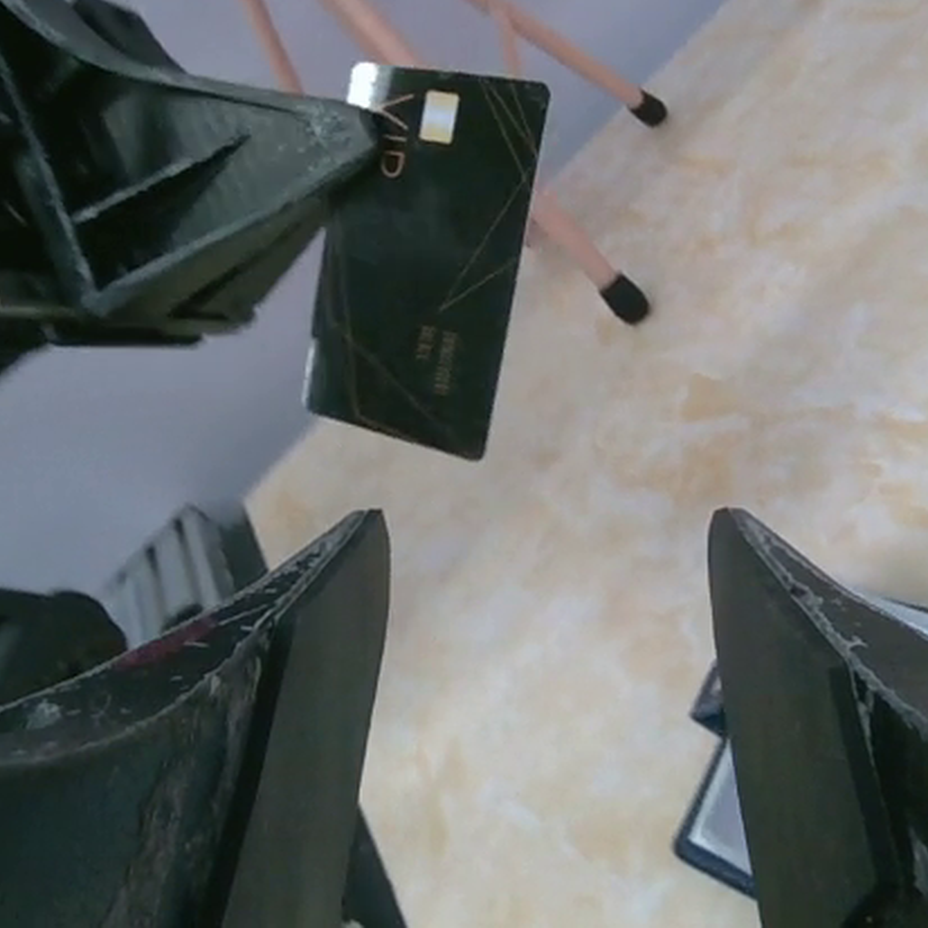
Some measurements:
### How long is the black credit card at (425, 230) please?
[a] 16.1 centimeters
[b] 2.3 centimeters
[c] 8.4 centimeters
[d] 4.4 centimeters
c

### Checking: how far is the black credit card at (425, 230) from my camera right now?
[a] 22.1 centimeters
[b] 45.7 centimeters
a

